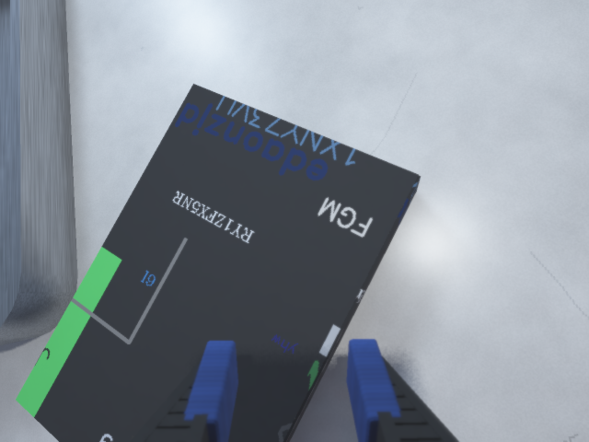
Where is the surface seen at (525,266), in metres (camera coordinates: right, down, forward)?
(0.100, 0.020, 0.155)

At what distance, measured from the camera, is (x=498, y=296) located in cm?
15.5

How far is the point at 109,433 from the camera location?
0.530 feet

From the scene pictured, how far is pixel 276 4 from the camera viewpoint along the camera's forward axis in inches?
8.46

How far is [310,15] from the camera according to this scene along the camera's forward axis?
0.21 m

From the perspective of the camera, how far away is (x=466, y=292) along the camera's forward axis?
158mm

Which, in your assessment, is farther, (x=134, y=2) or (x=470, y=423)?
(x=134, y=2)

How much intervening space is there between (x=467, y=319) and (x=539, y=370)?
3.2 cm

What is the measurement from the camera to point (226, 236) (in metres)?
0.17

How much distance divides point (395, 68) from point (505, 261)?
111 millimetres

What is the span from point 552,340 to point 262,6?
23.0cm

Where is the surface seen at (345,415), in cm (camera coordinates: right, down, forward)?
(2.3, 8.8, 16.1)

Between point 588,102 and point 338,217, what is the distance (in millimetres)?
126

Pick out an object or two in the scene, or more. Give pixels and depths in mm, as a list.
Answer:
- book [221, 267]: 164 mm

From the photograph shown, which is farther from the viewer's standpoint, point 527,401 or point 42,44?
point 42,44

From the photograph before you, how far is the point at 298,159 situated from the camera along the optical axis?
165 millimetres

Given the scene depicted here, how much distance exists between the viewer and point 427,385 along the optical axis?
0.15 metres

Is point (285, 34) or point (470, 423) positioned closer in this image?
point (470, 423)
